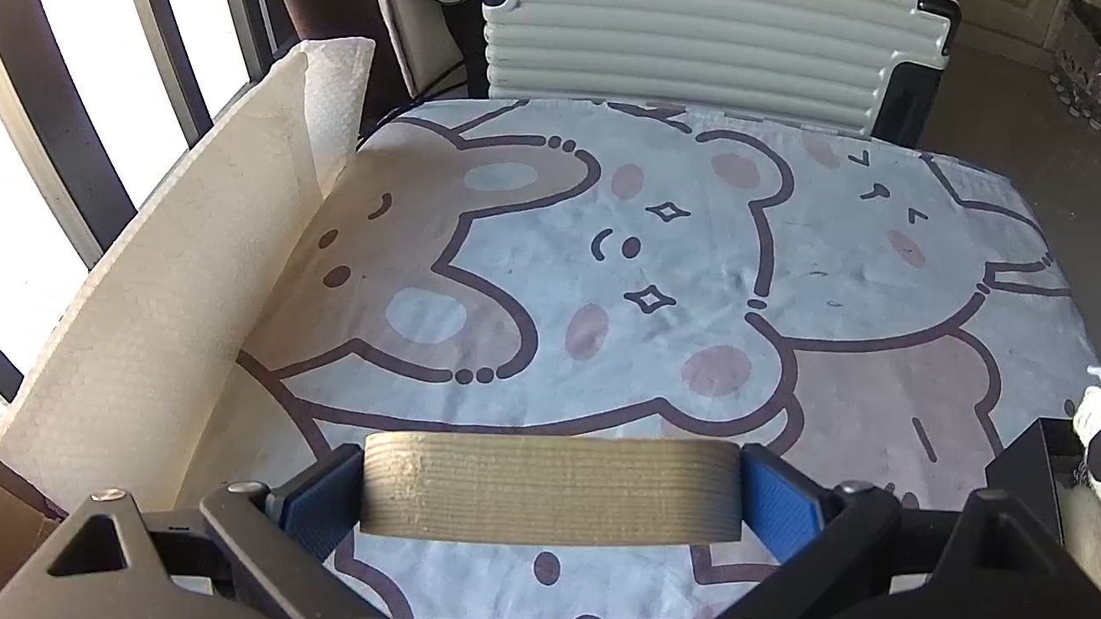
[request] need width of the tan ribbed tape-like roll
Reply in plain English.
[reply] I'd put it at 2.1 cm.
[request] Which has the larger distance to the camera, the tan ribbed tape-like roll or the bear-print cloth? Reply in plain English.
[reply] It would be the bear-print cloth.
